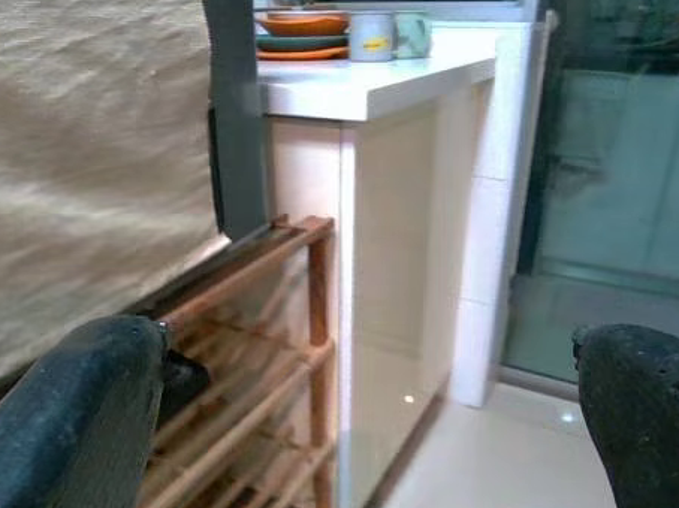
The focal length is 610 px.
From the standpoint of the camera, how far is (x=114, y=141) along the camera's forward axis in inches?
17.81

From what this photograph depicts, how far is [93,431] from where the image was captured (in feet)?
0.219

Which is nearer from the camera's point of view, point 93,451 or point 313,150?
point 93,451

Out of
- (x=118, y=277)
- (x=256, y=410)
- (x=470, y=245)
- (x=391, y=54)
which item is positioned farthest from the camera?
(x=470, y=245)

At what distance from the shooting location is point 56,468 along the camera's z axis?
0.195 ft

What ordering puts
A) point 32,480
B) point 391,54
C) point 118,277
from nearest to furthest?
point 32,480 → point 118,277 → point 391,54

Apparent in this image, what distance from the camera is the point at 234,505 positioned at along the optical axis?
878mm

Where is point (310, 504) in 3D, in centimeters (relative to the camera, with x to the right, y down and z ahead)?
(-4.5, 39.4, 93.3)

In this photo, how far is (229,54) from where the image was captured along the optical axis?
563mm

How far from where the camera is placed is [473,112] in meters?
1.083

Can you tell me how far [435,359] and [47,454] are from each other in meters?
1.165

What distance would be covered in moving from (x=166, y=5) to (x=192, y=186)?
0.490 ft

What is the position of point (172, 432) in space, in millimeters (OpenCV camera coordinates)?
(-189, 202, 673)

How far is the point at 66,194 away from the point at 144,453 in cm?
37.7

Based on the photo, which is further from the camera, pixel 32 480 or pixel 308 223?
pixel 308 223

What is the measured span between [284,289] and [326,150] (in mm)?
201

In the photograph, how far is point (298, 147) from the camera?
0.766 metres

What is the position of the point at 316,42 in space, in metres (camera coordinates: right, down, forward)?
(-0.039, -0.359, 1.039)

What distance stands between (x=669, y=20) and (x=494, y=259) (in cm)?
53.9

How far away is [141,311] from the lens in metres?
0.516

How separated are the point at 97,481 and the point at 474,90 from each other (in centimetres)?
108.5

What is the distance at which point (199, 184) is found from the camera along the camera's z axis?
0.552 meters
